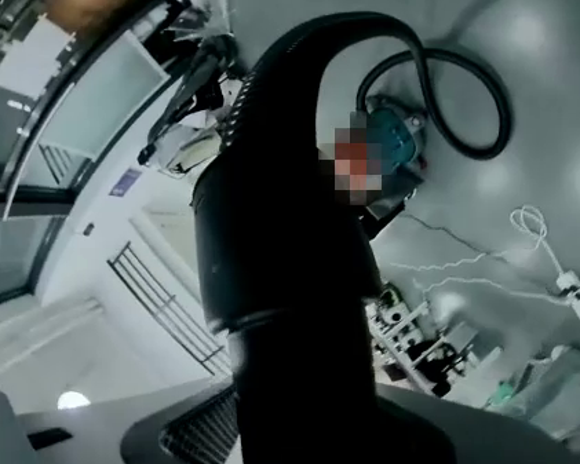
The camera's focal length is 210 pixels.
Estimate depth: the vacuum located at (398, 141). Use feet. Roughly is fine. Looks like 3 feet.
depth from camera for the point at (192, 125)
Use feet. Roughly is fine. I'd say 7 feet.
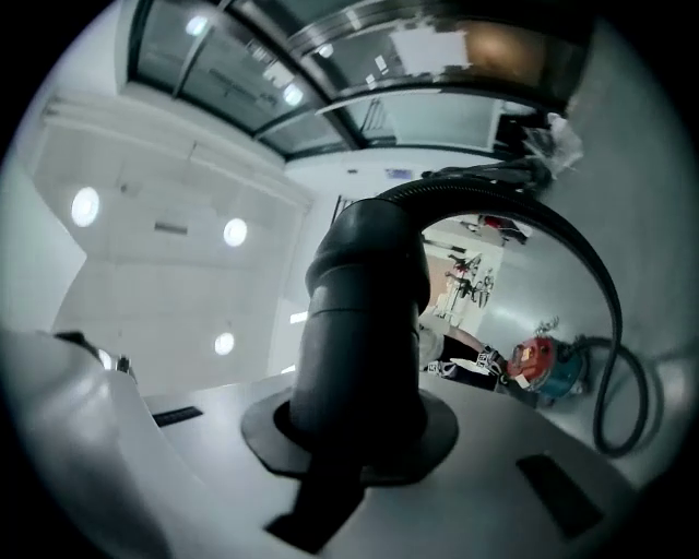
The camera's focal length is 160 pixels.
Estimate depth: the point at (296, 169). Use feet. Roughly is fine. Looks like 10 feet.
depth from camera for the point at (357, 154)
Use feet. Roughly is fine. I'd say 8 feet.
